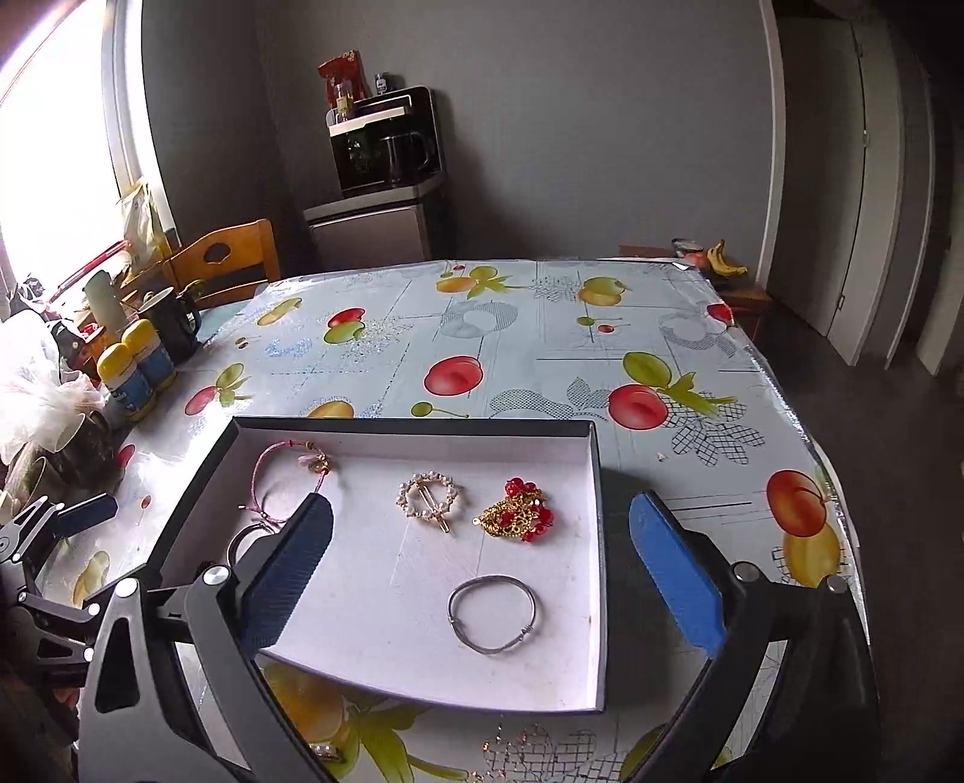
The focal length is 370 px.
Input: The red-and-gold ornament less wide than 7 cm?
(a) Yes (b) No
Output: (a)
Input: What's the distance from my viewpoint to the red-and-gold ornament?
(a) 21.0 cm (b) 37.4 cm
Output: (a)
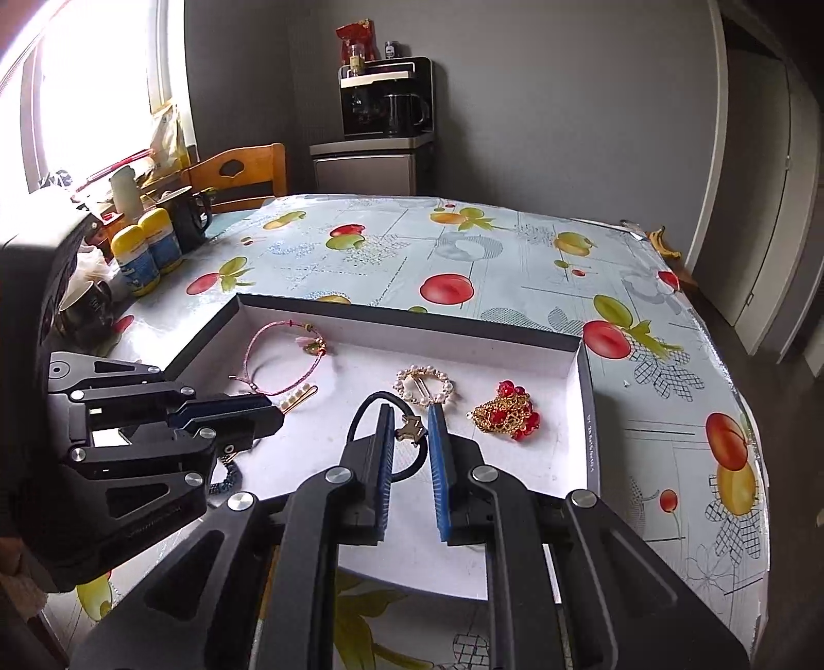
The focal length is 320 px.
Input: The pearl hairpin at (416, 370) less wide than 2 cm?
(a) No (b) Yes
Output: (a)
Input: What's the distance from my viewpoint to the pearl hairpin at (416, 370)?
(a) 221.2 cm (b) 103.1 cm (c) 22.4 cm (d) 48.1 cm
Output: (c)
